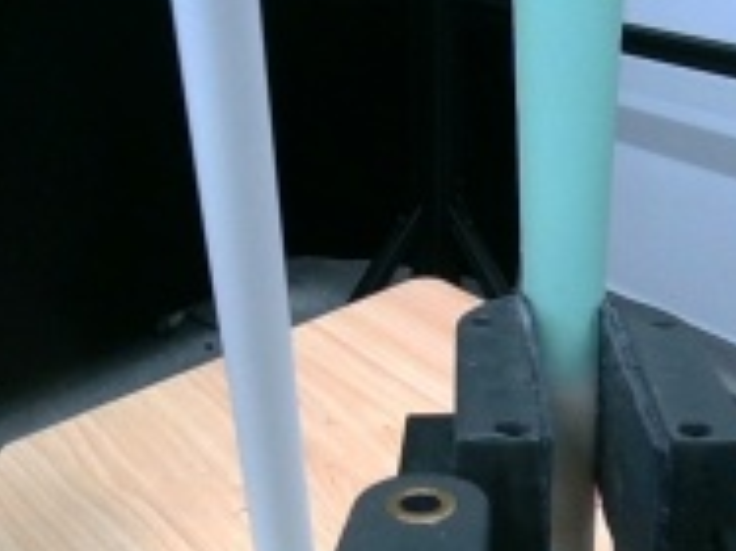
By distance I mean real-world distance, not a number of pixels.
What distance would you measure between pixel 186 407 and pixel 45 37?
3.319 feet

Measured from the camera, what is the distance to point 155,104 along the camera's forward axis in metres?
1.620

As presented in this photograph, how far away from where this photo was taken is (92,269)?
1663mm

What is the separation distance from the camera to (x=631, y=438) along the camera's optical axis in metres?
0.081

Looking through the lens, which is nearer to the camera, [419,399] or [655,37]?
[419,399]

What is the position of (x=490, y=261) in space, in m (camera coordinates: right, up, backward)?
(0.251, 0.027, -1.718)

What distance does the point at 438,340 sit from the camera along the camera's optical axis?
0.714 meters

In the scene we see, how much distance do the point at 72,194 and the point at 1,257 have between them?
0.515 ft

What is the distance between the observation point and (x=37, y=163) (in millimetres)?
1530

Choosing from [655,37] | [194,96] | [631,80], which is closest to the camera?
[194,96]

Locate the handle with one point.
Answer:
(568, 80)

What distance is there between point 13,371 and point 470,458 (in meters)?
1.696

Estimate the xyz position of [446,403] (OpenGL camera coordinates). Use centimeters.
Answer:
(6.0, -9.6, -63.3)

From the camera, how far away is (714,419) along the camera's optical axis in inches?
2.91

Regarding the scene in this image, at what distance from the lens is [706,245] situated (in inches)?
64.27

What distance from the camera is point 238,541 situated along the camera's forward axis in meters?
0.521

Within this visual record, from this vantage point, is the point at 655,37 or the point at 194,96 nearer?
the point at 194,96

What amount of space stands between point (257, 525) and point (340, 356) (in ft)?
1.427
